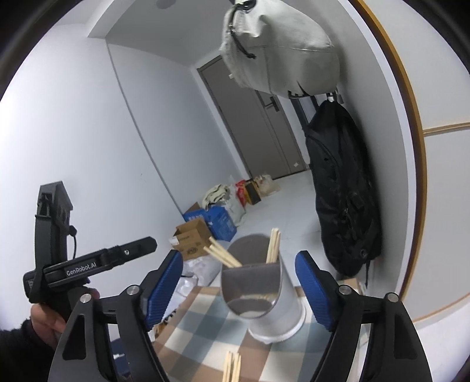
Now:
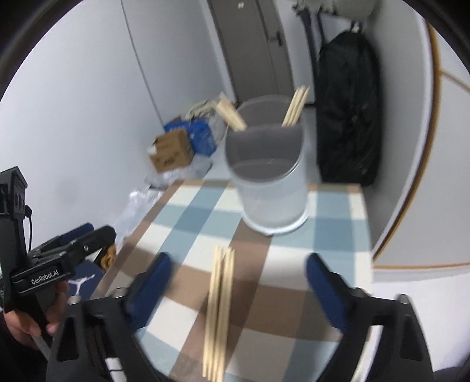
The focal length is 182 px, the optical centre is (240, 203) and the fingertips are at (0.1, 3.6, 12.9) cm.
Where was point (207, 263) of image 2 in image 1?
[220, 364]
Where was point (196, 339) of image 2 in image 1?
out of view
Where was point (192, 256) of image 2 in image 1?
[209, 358]
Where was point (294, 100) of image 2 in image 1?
[272, 239]
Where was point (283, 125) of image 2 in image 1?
[267, 262]
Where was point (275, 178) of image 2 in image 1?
[263, 313]
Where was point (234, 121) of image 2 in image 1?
[227, 257]
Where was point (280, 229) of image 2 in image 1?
[278, 337]
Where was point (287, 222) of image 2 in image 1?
[284, 332]
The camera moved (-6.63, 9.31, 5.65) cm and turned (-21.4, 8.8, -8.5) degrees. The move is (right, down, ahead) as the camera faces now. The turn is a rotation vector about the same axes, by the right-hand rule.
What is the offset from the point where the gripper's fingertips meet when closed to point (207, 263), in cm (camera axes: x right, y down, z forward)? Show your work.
Same point in image 1: (220, 364)
Lens distortion: too large to triangulate
Depth ≈ 25.9 cm
Right of the camera ≈ -4.9 cm
Down from the camera ≈ 8.9 cm
Offset = (right, down, depth) - fingertips = (-4.9, 8.9, 25.9) - (0.1, 3.6, 12.9) = (-5.0, 5.3, 13.0) cm
Between the fingers? no
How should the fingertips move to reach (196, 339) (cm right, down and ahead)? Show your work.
Same point in image 1: out of view, so can't triangulate
Depth ≈ 17.3 cm
Right of the camera ≈ -5.3 cm
Down from the camera ≈ 16.7 cm
Offset = (right, down, depth) - fingertips = (-5.3, 16.7, 17.3) - (0.1, 3.6, 12.9) = (-5.4, 13.1, 4.4) cm
Between the fingers? no
